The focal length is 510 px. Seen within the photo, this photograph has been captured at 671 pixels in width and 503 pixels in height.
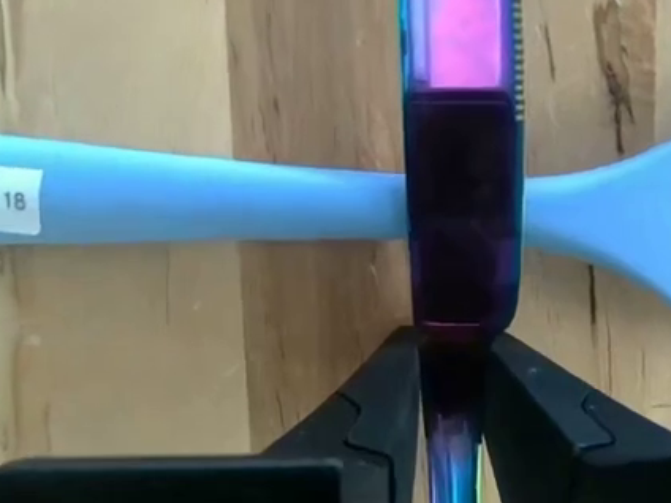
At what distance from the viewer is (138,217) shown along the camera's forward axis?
0.324 ft

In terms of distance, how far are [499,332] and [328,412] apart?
36 mm

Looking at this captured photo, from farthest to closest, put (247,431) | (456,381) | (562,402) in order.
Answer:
1. (247,431)
2. (456,381)
3. (562,402)

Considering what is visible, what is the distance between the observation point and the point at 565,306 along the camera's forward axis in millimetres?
102

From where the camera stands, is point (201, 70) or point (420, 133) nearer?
point (420, 133)

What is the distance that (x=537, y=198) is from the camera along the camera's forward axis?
88 mm

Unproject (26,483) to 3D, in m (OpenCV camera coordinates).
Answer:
(-0.021, 0.016, 0.037)

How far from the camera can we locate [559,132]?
0.099 m

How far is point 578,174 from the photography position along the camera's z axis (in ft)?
0.292

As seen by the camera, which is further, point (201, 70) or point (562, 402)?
point (201, 70)

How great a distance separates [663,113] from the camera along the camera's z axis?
96mm

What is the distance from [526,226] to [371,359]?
36 mm

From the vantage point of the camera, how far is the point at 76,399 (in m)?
0.118

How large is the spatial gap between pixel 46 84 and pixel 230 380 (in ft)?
0.232

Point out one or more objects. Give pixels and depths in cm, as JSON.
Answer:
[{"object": "blue spoon", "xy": [173, 193], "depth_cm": 9.8}, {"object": "dark iridescent utensil", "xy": [461, 160], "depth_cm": 8.0}]

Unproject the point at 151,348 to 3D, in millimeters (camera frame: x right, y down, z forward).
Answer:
(-38, 21, 115)

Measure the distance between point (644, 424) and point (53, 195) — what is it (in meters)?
0.102

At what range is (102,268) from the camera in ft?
0.375
